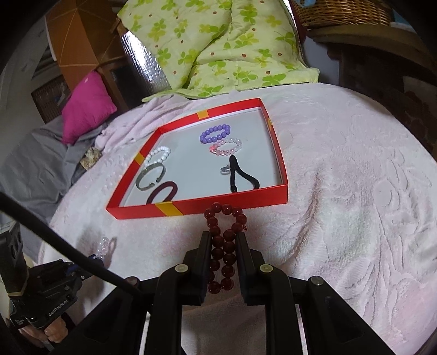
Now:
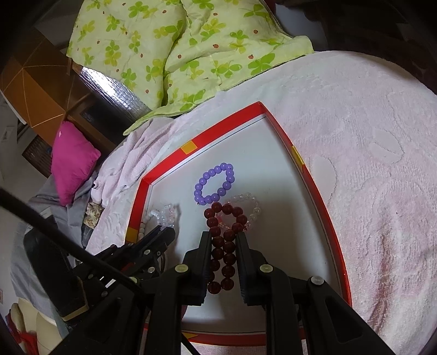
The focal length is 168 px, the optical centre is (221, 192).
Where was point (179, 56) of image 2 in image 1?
[212, 53]
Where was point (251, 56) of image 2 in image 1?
[268, 72]
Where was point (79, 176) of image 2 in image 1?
[89, 122]
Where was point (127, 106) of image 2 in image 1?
[151, 79]
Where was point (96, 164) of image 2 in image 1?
[108, 117]
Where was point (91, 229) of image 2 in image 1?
[85, 170]
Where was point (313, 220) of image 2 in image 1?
[271, 154]
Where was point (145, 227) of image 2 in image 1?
[151, 157]
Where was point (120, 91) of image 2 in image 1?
[151, 64]
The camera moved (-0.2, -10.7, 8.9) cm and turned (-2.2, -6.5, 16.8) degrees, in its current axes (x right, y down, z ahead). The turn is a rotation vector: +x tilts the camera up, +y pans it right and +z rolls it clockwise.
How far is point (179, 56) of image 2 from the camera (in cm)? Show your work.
Match in image 1: (212, 53)
Lens distortion: too large to triangulate
Depth ≈ 49.5 cm
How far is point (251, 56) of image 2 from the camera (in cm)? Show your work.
Match in image 1: (268, 72)
Lens distortion: too large to triangulate
Depth ≈ 42.4 cm
